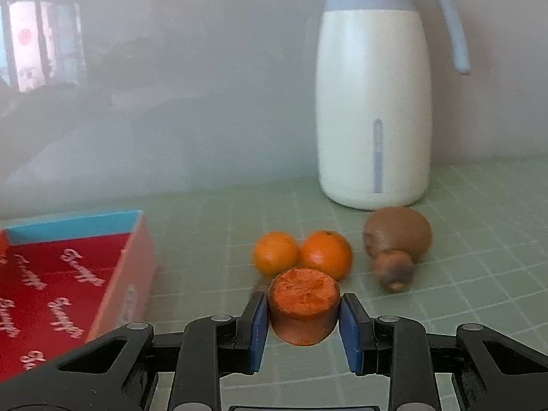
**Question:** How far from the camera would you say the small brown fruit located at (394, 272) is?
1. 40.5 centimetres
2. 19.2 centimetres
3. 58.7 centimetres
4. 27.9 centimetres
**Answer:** 4.

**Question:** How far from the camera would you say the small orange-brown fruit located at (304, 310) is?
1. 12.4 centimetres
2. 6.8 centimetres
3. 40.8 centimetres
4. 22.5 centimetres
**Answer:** 1.

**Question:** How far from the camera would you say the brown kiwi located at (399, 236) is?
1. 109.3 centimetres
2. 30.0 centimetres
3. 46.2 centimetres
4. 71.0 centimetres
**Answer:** 2.

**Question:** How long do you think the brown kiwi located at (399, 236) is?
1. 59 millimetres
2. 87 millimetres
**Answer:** 1.

